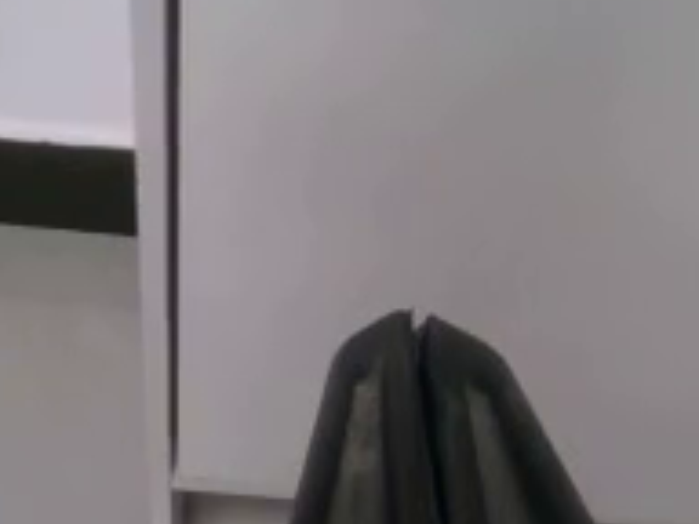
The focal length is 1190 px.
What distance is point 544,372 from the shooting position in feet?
1.325

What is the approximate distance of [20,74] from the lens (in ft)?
1.998

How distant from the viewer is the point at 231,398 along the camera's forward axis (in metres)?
0.414

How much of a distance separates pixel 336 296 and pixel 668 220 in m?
0.101

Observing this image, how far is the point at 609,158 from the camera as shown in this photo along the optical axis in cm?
33.1

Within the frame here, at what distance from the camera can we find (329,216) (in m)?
0.347

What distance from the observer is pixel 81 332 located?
640mm

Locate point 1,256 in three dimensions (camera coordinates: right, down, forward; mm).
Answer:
(-194, -3, 662)

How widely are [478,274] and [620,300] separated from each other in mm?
47

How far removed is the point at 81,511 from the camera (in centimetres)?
57.8

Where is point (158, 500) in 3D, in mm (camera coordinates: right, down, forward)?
(-77, 95, 467)

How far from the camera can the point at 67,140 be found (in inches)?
25.01

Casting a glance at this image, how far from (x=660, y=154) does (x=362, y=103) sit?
0.083 meters

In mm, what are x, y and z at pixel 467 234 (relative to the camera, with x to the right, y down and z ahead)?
(34, -8, 353)

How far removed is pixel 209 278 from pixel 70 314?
0.987 feet

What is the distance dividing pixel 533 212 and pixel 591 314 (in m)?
0.052

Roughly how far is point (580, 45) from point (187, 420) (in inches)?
7.83

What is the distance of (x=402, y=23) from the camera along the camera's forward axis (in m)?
0.298
